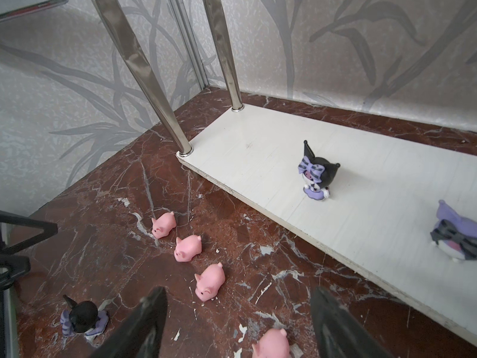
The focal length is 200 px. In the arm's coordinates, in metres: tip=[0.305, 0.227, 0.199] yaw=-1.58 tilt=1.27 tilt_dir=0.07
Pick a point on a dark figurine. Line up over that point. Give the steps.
Dark figurine: pixel (317, 173)
Spot straight below the gripper: (274, 351)
Gap right in the picture ~ 0.077 m
Gap up in the picture ~ 0.131 m
Picture right, in the arm's axes = (cos(yaw), sin(yaw)) = (cos(-1.58), sin(-1.58)) = (-0.009, -1.000)
Picture up, in the arm's axes = (-sin(yaw), cos(yaw)) = (1.000, -0.009)
Move = gap right * picture right + gap up * picture up = 0.077 * (-0.009, -1.000) + 0.131 * (1.000, -0.009) = (0.130, -0.078) m
New position = tip + move = (0.305, 0.227) + (0.130, -0.078) = (0.435, 0.149) m
Distance to move = sqrt(0.130**2 + (-0.078)**2) = 0.152 m
Lined up already (within 0.02 m)? 0.152 >= 0.02, so no
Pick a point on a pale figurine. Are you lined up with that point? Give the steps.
Pale figurine: pixel (469, 238)
Spot straight below the gripper: (274, 351)
Gap right in the picture ~ 0.174 m
Gap up in the picture ~ 0.051 m
Picture right, in the arm's axes = (cos(yaw), sin(yaw)) = (cos(-1.58), sin(-1.58)) = (-0.009, -1.000)
Picture up, in the arm's axes = (-sin(yaw), cos(yaw)) = (1.000, -0.009)
Move = gap right * picture right + gap up * picture up = 0.174 * (-0.009, -1.000) + 0.051 * (1.000, -0.009) = (0.049, -0.174) m
New position = tip + move = (0.305, 0.227) + (0.049, -0.174) = (0.354, 0.053) m
Distance to move = sqrt(0.049**2 + (-0.174)**2) = 0.181 m
Lined up (within 0.02 m)? 0.181 >= 0.02, so no
